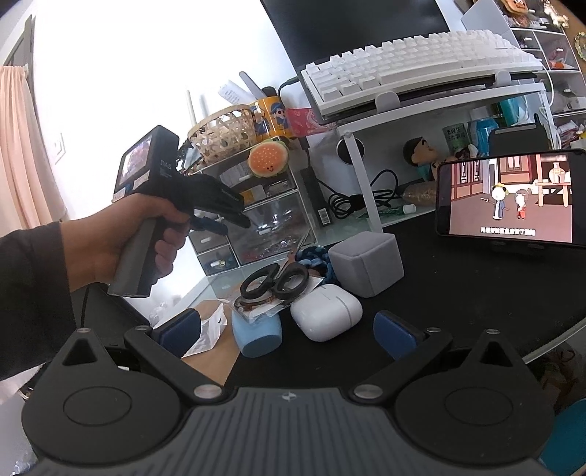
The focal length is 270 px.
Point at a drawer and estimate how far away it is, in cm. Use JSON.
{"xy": [218, 260], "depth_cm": 48.6}
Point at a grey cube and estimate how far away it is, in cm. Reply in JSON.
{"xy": [367, 265], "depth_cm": 21.2}
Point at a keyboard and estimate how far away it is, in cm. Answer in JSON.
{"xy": [352, 78], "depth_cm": 27.5}
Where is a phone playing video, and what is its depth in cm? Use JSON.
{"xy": [507, 197], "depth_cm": 17.4}
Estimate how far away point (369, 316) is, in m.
0.197
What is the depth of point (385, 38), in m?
0.386
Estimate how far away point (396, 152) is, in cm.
52.3
